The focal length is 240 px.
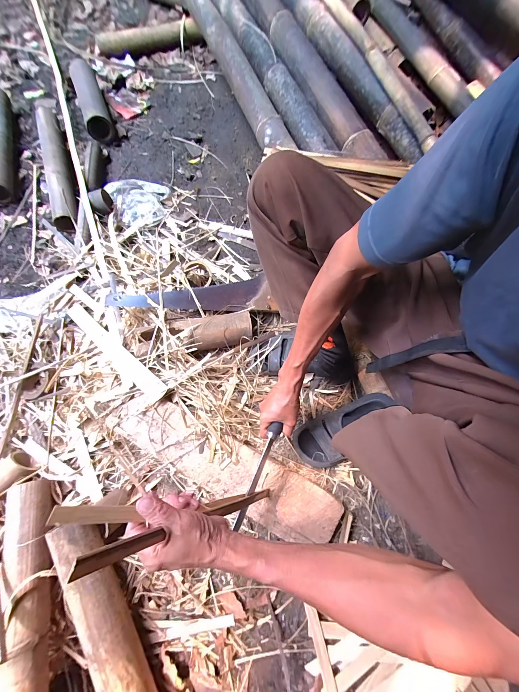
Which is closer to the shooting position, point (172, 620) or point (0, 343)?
point (172, 620)

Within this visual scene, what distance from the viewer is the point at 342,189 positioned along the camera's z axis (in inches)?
14.35

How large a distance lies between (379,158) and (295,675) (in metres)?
1.17

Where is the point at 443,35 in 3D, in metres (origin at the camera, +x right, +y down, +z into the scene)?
(0.610, -1.029, 0.794)

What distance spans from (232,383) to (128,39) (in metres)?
1.45

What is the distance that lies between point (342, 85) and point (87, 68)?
925mm

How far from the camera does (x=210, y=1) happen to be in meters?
0.89

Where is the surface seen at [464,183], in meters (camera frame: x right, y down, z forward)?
(0.157, -0.125, 0.184)

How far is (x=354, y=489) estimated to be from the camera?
547mm

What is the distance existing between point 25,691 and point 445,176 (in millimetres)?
908

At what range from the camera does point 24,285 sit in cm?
71.0

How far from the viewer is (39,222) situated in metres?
0.79

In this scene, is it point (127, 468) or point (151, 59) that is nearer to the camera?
point (127, 468)

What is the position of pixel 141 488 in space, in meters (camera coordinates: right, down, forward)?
(-0.272, 0.329, 0.554)

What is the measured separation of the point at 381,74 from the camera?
66.0 centimetres

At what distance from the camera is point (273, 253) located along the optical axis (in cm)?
42.6

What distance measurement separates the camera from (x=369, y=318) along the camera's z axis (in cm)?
46.7

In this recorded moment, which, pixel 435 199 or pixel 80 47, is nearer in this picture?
pixel 435 199

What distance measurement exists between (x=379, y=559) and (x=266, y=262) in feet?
1.50

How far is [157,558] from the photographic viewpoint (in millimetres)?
268

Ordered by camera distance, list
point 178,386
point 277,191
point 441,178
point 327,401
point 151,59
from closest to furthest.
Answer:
1. point 441,178
2. point 277,191
3. point 178,386
4. point 327,401
5. point 151,59

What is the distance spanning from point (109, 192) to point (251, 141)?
514mm

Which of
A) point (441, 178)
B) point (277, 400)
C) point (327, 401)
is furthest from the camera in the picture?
point (327, 401)
